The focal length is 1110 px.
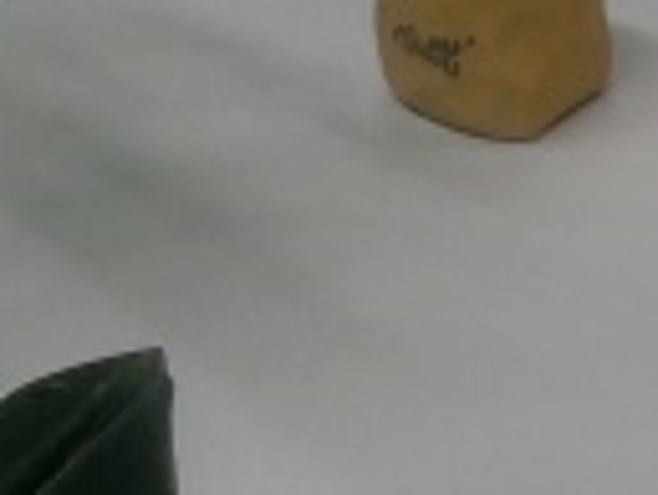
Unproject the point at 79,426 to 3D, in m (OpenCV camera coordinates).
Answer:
(-0.017, 0.013, 0.081)

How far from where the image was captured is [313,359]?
12.48 inches

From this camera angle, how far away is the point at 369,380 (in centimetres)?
30.6

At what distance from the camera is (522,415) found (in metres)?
0.281

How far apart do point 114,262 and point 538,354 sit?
0.485ft

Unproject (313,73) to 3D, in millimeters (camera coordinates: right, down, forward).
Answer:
(-4, -68, 454)

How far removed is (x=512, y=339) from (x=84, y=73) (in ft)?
0.841

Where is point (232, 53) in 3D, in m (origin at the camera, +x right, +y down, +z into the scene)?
(-0.037, -0.079, 0.482)

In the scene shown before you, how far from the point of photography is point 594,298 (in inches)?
12.35

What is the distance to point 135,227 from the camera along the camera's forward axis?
1.278 ft

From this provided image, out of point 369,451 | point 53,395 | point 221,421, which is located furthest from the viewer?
point 221,421

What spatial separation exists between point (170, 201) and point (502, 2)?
0.431ft

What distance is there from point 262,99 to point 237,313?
0.424ft

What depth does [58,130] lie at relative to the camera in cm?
45.4

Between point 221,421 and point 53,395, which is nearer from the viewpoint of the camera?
point 53,395

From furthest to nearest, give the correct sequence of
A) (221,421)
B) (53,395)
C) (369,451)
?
(221,421) → (369,451) → (53,395)

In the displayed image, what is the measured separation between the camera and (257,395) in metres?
0.310

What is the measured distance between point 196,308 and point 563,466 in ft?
0.430

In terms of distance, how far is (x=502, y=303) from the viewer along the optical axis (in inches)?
12.57

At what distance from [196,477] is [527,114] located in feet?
0.562

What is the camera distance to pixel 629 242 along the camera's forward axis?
331mm
